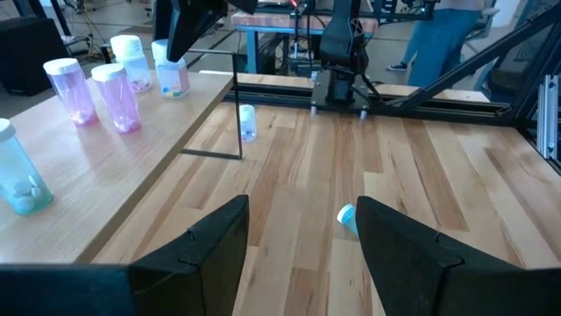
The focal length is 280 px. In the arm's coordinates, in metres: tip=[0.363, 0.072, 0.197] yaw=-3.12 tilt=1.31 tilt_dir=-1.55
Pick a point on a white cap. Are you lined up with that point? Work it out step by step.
White cap: pixel (63, 66)
Spot straight below the gripper: below the picture
Offset right in the picture: about -0.213 m
Offset up in the picture: about 0.182 m
Picture right, in the arm's axes = (cos(yaw), sin(yaw)) = (cos(-3.12), sin(-3.12)) = (-1.000, -0.022)
Picture up, in the arm's axes = (-sin(yaw), cos(yaw)) = (0.022, -1.000)
Move = offset right * picture right + offset up * picture up = -0.213 * (-1.000, -0.022) + 0.182 * (0.022, -1.000) = (0.217, -0.177) m
Target = tip + move = (0.363, 0.072) + (0.217, -0.177) = (0.580, -0.105) m
Length of the move = sqrt(0.217^2 + (-0.177)^2) = 0.280 m
Lined up (within 0.02 m)? 0.280 >= 0.02, so no
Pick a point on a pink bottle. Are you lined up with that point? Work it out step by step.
Pink bottle: pixel (108, 74)
Spot straight below the gripper: below the picture
Offset right in the picture: about -0.162 m
Offset up in the picture: about 0.163 m
Picture right, in the arm's axes = (cos(yaw), sin(yaw)) = (cos(-3.12), sin(-3.12)) = (-1.000, -0.022)
Picture up, in the arm's axes = (-sin(yaw), cos(yaw)) = (0.022, -1.000)
Move = offset right * picture right + offset up * picture up = -0.162 * (-1.000, -0.022) + 0.163 * (0.022, -1.000) = (0.166, -0.159) m
Target = tip + move = (0.363, 0.072) + (0.166, -0.159) = (0.529, -0.087) m
Length of the move = sqrt(0.166^2 + (-0.159)^2) = 0.230 m
Lined up (within 0.02 m)? 0.230 >= 0.02, so no
